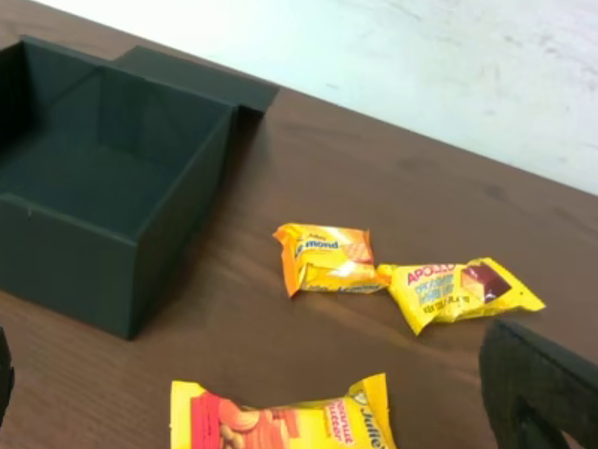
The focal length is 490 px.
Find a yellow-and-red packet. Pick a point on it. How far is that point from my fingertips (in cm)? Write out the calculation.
Where the fingertips would meet: pixel (236, 360), depth ≈ 9.5 cm
Yellow-and-red packet: pixel (334, 425), depth ≈ 23.4 cm
Forward = object depth - fingertip depth = 23.4 - 9.5 = 13.9 cm
Right of the fingertips ≈ 4.7 cm
Down from the fingertips ≈ 8.3 cm
Distance = sqrt(forward^2 + right^2 + down^2) = sqrt(13.9^2 + 4.7^2 + 8.3^2) = 16.9 cm
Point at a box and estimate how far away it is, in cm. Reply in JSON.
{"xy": [30, 169], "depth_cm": 39.5}
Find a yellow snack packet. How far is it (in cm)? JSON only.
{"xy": [446, 294], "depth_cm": 33.9}
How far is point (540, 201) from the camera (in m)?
0.523
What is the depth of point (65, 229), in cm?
24.9
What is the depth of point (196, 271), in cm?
34.3
